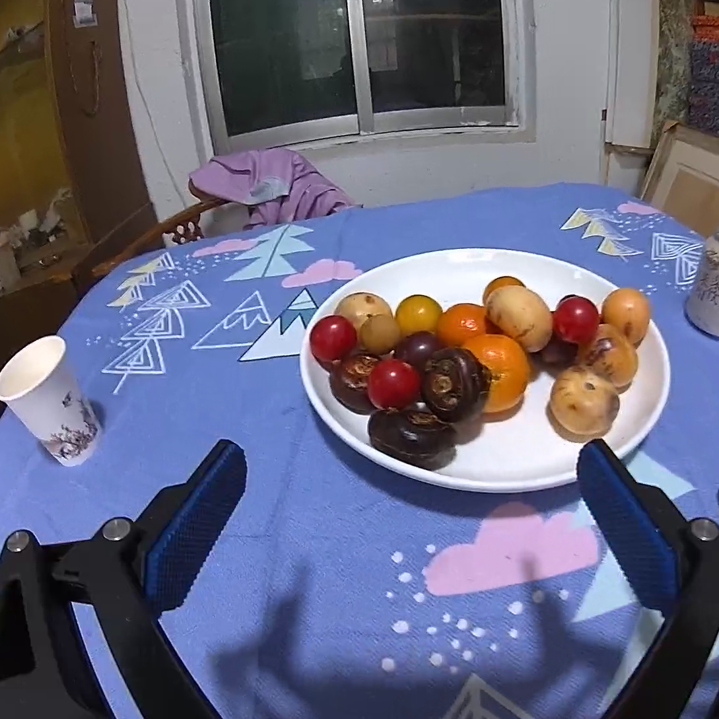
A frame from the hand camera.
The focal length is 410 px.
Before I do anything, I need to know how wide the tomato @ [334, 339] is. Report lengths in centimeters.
3.3 cm
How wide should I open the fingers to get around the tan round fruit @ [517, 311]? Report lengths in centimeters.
4.5 cm
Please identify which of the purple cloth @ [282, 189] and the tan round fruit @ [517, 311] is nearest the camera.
the tan round fruit
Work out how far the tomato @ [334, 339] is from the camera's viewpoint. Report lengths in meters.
0.261 m
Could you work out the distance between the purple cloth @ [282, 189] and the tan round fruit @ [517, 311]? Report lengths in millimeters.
909 mm
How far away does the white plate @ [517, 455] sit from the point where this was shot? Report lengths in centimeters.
22.0 cm
